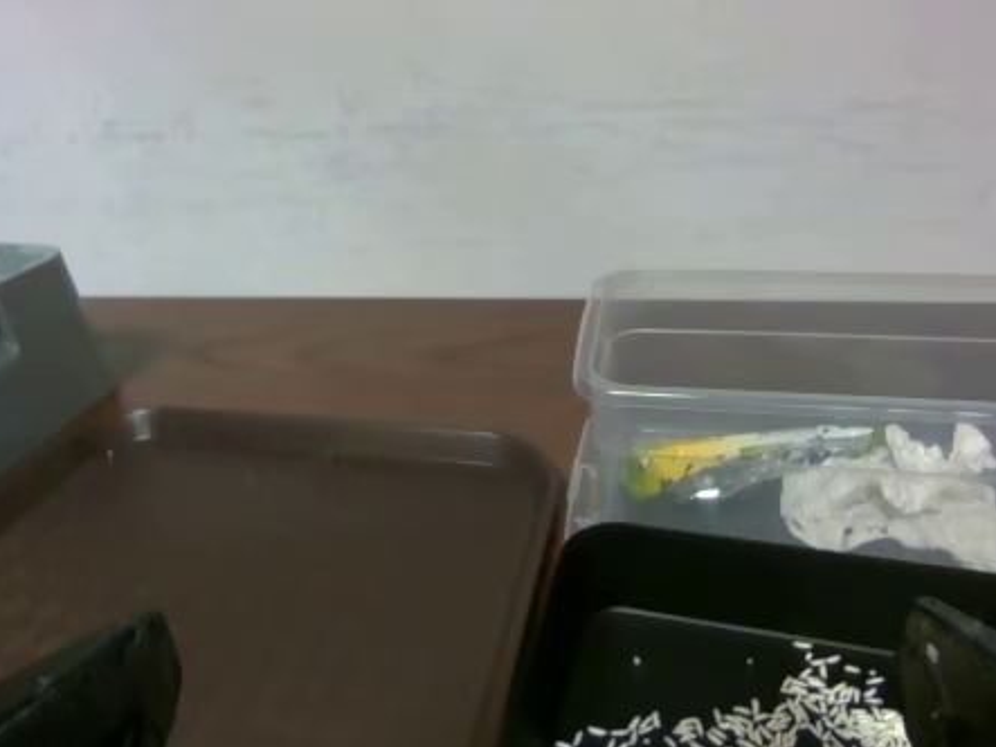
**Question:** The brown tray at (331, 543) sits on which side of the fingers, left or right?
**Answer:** left

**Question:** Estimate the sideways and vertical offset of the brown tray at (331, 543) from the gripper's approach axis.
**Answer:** 9.6 centimeters to the left, then 14.4 centimeters down

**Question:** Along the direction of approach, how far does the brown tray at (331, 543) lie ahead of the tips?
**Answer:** about 22.9 centimeters

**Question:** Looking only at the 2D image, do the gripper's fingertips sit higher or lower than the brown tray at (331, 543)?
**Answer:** lower

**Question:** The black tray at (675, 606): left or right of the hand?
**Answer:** right

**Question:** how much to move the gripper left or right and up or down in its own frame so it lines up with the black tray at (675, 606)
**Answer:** 6.5 centimeters to the right, then 13.8 centimeters down

